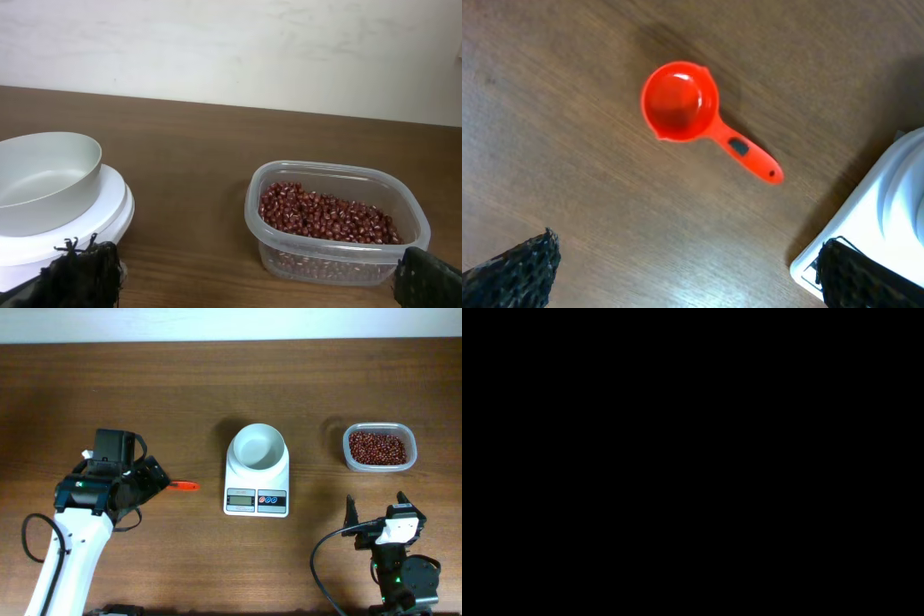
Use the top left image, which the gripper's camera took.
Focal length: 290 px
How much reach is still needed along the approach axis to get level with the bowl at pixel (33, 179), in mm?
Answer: 195 millimetres
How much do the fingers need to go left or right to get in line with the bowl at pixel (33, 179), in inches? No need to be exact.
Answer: 10 inches left
